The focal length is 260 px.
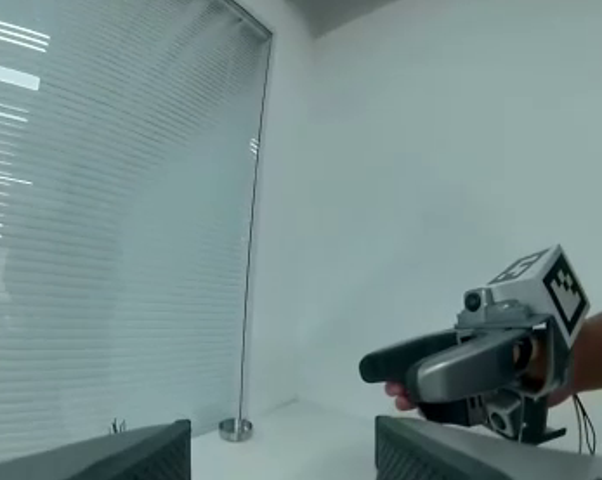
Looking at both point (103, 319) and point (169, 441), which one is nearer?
point (169, 441)

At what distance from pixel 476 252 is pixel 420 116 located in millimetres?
577

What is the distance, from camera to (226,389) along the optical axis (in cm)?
75.6

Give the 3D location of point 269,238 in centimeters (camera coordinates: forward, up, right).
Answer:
(98.8, 0.8, -11.7)

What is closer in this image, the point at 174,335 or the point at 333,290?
the point at 174,335

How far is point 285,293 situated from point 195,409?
54.2cm

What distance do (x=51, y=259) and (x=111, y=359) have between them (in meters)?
0.283

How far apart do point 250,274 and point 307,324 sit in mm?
346

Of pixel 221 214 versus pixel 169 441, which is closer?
pixel 169 441

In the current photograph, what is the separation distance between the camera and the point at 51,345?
0.403m

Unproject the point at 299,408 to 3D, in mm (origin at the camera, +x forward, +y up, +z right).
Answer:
(904, -668, 1)

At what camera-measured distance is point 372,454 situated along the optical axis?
573 mm

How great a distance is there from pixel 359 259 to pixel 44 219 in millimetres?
979

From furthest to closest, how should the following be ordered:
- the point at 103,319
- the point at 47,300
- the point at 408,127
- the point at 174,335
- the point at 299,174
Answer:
1. the point at 299,174
2. the point at 408,127
3. the point at 174,335
4. the point at 103,319
5. the point at 47,300

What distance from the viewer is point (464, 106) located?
0.900 m

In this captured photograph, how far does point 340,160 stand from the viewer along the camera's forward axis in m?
1.154

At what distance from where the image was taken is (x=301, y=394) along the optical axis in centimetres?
98.0

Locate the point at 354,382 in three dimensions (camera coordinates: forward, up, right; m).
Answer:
(0.873, -0.524, 0.209)

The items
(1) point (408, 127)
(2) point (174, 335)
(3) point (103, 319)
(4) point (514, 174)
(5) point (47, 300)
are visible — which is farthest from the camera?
(1) point (408, 127)

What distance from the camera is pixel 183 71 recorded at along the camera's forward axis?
2.607 ft

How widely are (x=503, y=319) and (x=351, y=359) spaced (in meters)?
0.838

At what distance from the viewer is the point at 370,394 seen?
32.58 inches

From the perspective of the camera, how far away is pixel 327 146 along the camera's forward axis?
121.5cm
